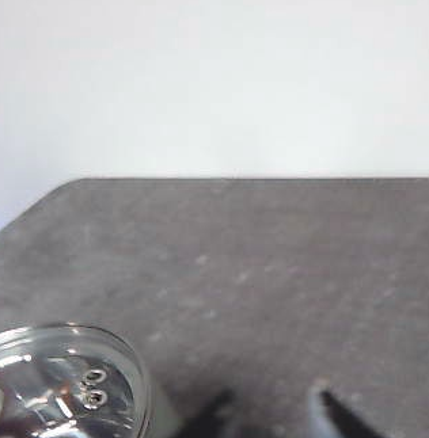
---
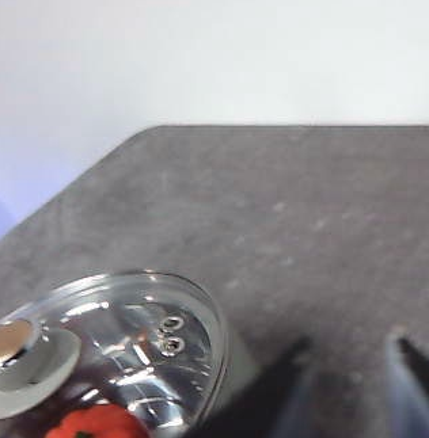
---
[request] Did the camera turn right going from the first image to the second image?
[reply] no
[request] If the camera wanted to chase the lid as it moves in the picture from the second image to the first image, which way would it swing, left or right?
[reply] left
